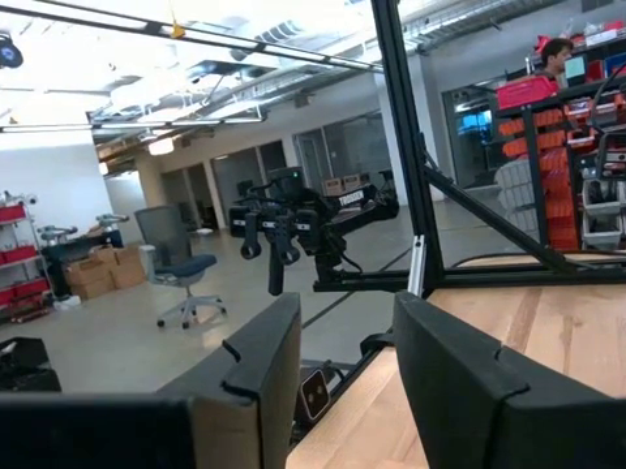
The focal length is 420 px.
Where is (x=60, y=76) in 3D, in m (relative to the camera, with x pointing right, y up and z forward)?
(-2.705, 1.698, 4.437)

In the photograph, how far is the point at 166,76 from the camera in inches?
196.77

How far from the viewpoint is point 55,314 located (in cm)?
508.0

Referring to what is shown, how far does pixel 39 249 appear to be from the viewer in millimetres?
4851

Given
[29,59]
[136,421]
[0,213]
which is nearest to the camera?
[136,421]

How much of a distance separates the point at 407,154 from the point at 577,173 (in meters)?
2.197

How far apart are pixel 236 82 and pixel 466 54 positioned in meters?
2.799

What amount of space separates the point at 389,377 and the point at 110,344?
145.51 inches

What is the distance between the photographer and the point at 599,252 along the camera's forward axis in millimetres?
772

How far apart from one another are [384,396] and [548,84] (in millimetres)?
2458

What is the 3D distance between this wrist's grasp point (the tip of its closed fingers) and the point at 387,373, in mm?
466

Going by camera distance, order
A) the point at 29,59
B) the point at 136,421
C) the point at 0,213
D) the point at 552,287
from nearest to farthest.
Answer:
1. the point at 136,421
2. the point at 552,287
3. the point at 29,59
4. the point at 0,213

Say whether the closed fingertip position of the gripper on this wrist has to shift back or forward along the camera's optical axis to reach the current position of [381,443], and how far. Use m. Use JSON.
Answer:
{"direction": "forward", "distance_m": 0.298}

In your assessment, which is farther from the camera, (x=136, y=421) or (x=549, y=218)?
(x=549, y=218)

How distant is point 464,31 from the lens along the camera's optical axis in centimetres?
488.3

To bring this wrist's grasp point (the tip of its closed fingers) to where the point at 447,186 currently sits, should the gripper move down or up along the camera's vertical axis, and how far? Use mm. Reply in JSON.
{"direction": "up", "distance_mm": 105}

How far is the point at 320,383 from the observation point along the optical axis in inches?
18.93

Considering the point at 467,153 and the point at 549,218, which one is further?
the point at 467,153

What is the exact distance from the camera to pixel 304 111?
529.9cm

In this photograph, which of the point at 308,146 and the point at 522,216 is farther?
the point at 308,146

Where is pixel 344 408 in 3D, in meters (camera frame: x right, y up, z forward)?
(0.036, -0.199, 0.481)

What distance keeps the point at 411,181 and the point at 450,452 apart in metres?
0.741

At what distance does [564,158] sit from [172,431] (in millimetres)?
2935

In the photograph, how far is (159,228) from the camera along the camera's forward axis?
3.821m

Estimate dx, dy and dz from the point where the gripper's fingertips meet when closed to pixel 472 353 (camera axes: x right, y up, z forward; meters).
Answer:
(0.019, -0.001, -0.038)

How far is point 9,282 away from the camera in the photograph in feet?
15.266

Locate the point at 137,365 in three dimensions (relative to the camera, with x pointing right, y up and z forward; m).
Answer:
(-1.270, -0.948, 3.012)
